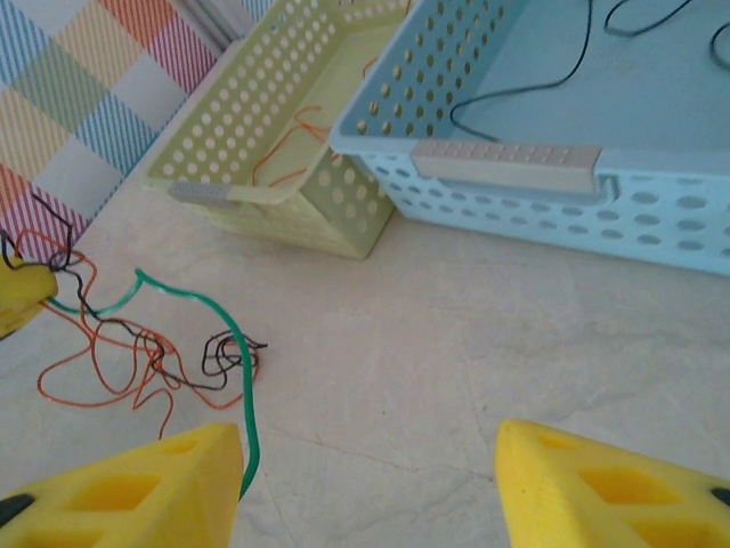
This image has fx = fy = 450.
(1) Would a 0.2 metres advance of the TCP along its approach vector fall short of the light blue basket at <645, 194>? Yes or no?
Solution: no
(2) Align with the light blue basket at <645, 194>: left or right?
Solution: right
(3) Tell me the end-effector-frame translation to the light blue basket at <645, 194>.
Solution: 0.104 metres to the right; 0.027 metres up; 0.094 metres forward
